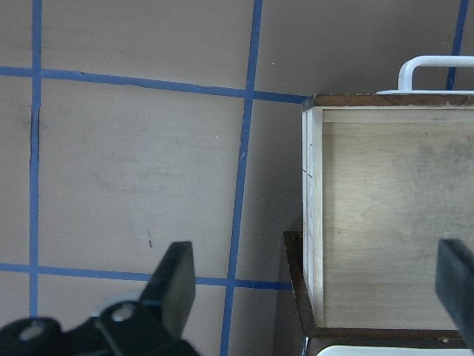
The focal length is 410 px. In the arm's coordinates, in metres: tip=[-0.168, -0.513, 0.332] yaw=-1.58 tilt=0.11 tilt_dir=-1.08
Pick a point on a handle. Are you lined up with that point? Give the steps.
Handle: at (421, 61)
Going straight down, the gripper lands at: (275, 135)
Gap right in the image ≈ 0.117 m
Gap up in the image ≈ 0.078 m
Image right, in the arm's axes = (cos(yaw), sin(yaw)) = (cos(-1.58), sin(-1.58)) = (-0.009, -1.000)
Image up, in the arm's axes = (-sin(yaw), cos(yaw)) = (1.000, -0.009)
Move = gap right * image right + gap up * image up = 0.117 * (-0.009, -1.000) + 0.078 * (1.000, -0.009) = (0.077, -0.118) m
New position = tip + move = (-0.168, -0.513) + (0.077, -0.118) = (-0.091, -0.631) m
Distance to move = sqrt(0.077^2 + (-0.118)^2) = 0.141 m
Lined up (within 0.02 m)? 0.141 >= 0.02, so no
